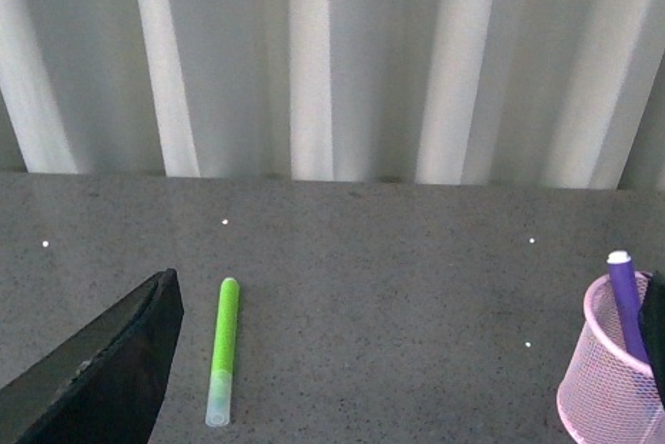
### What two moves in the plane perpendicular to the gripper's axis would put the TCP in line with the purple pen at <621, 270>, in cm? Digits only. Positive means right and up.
[16.7, -17.0]

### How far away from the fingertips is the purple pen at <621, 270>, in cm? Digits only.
32.0

